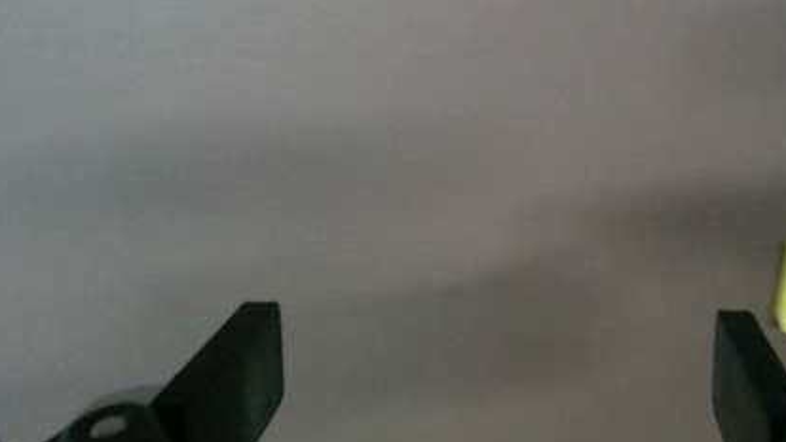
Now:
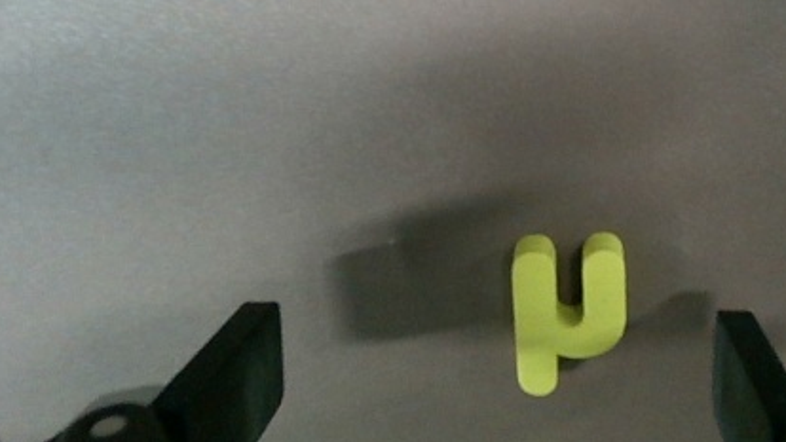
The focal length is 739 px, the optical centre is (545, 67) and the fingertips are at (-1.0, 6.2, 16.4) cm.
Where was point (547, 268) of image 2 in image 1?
out of view
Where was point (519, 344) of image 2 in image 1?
[782, 301]
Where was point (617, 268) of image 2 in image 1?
out of view
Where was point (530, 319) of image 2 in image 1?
out of view
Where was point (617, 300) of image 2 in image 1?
out of view
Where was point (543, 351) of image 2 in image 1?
out of view
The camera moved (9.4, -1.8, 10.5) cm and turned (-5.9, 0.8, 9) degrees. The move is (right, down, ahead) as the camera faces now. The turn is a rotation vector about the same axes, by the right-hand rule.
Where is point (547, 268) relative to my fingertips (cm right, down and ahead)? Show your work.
In image 1: out of view, so can't triangulate
Depth ≈ 14.9 cm
Right of the camera = (x - centre x) × depth / focal length = (547 - 545) × 14.9 / 739 = 0.0 cm
Down from the camera = (y - centre y) × depth / focal length = (268 - 67) × 14.9 / 739 = 4.1 cm
Offset = (right, down, depth) - fingertips = (0.0, 4.1, 14.9) - (-1.0, 6.2, 16.4) = (1.0, -2.1, -1.5) cm
Between the fingers? no
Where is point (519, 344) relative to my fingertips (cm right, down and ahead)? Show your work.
In image 1: (782, 301)
Lens distortion: small
Without the rotation = (782, 301) rotated by (5.9, -0.8, -9) degrees = (792, 182)
Parallax in x = 792 - 519 = 273 px
Pixels from centre = 792 - 545 = 247 px
Depth = (focal length × move right - pixels from centre × move ahead) / parallax = (739 × 9.4 - 247 × 10.5) / 273 = (6946.6 - 2593.5) / 273 = 4353.1 / 273 = 15.9 cm
Right of the camera = (x - centre x) × depth / focal length = (519 - 545) × 15.9 / 739 = -0.6 cm
Down from the camera = (y - centre y) × depth / focal length = (344 - 67) × 15.9 / 739 = 6.0 cm
Offset = (right, down, depth) - fingertips = (-0.6, 6.0, 15.9) - (-1.0, 6.2, 16.4) = (0.4, -0.2, -0.5) cm
Between the fingers? yes
